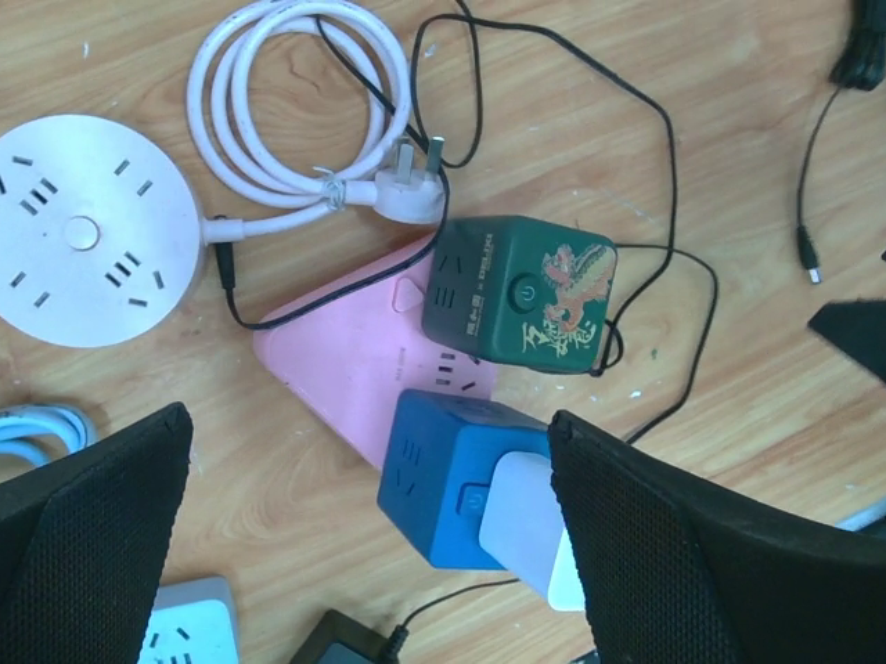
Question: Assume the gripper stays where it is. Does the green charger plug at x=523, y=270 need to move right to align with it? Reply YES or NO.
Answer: NO.

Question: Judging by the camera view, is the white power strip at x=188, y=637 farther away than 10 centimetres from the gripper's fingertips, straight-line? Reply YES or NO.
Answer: YES.

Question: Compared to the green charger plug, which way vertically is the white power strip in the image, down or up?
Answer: Down.

